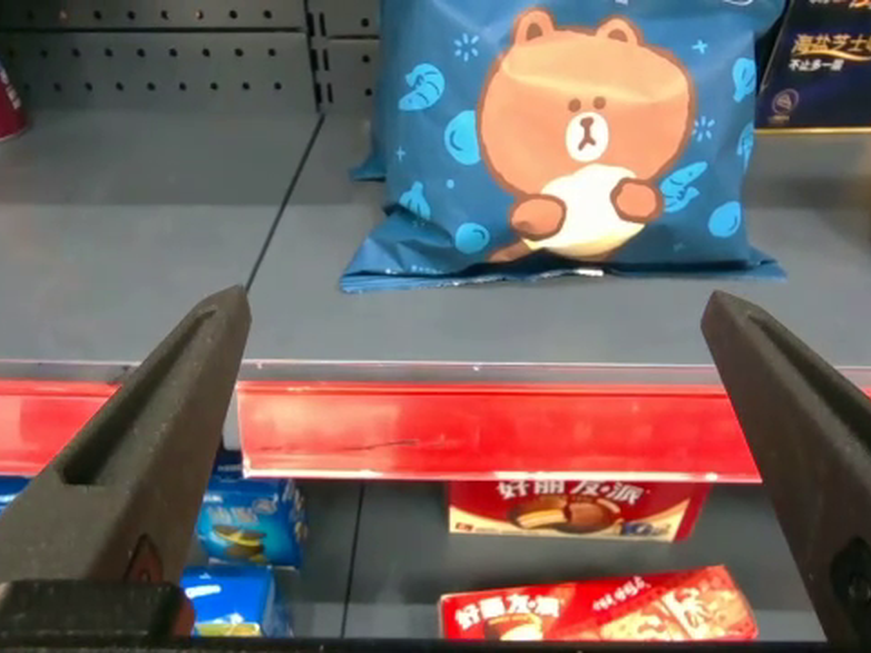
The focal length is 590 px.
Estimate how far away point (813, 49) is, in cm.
42.2
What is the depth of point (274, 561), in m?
0.59
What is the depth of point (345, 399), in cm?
24.6
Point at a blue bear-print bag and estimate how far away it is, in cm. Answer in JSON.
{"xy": [563, 129], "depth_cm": 27.5}
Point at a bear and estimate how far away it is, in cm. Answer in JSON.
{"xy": [588, 93], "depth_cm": 26.9}
